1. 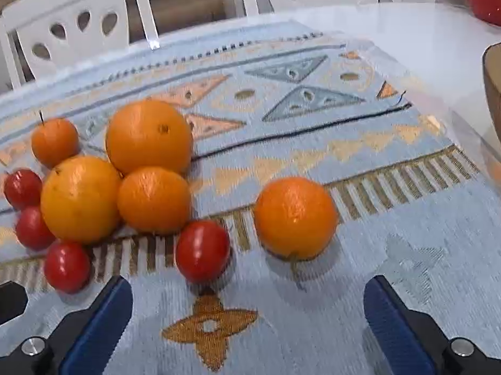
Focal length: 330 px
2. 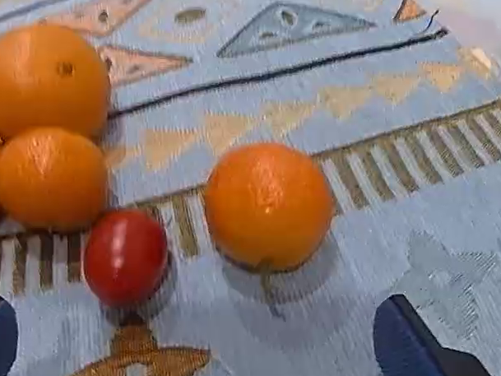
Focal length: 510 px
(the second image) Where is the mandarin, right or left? left
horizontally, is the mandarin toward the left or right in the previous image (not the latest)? left
